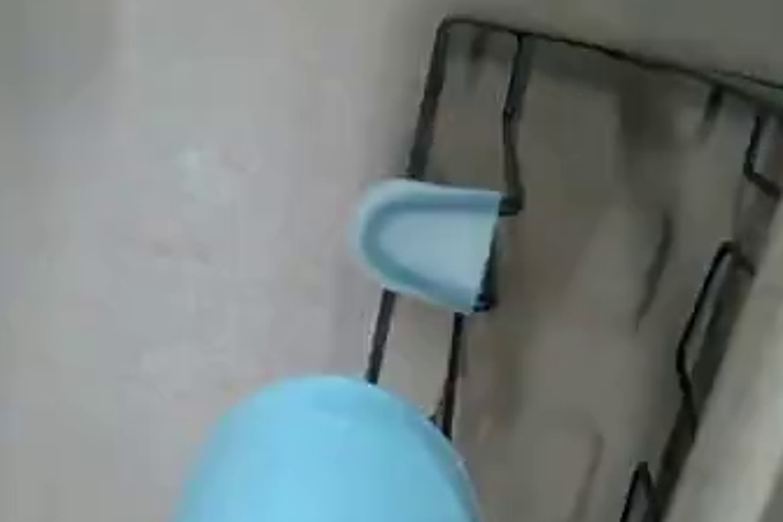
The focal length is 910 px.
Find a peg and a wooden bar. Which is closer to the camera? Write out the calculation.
Peg: at (427, 236), depth ≈ 15.3 cm
Wooden bar: at (779, 332), depth ≈ 12.6 cm
Comparison: 12.6 < 15.3
Closer: wooden bar
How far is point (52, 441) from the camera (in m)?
0.350
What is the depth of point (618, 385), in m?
0.323
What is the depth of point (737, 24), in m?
0.282
